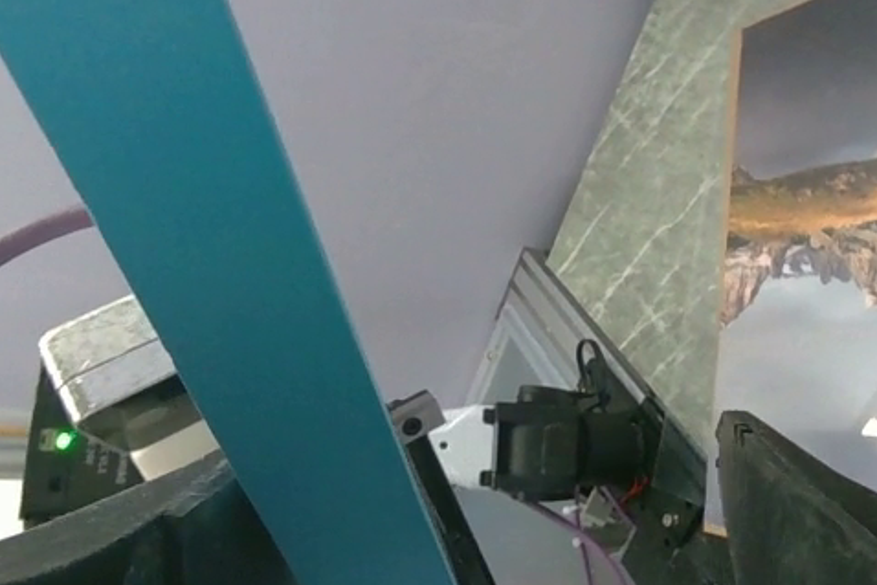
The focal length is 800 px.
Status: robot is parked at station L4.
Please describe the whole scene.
A wide teal strip cuts diagonally across the view, in front of a plain pale grey-purple surface and some robot hardware, with dark gripper parts at the lower edges. A black and white mechanism with cables sits near a metal frame, and a device with a green light is on the left. On the right is a green marbled surface with a landscape picture that appears upside down.
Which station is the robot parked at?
Station L4.
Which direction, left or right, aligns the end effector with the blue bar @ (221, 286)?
Left
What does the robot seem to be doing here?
Possibly handling a flat teal strip.
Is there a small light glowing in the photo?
Yes, there is.
